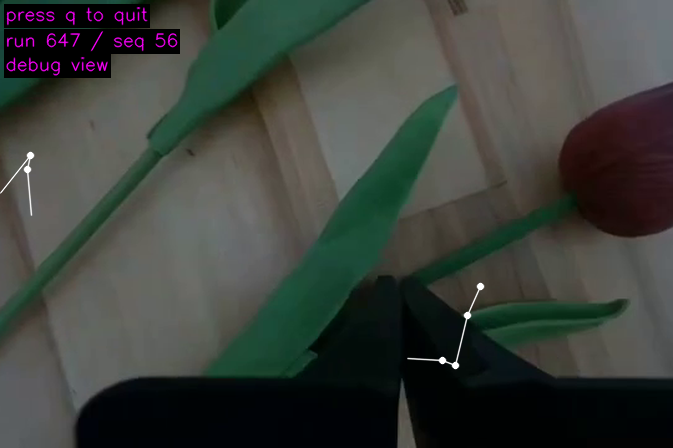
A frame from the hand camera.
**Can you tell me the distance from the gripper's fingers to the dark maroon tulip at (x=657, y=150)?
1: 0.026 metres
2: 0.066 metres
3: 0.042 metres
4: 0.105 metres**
2

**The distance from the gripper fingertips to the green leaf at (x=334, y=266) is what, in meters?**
0.020 metres.

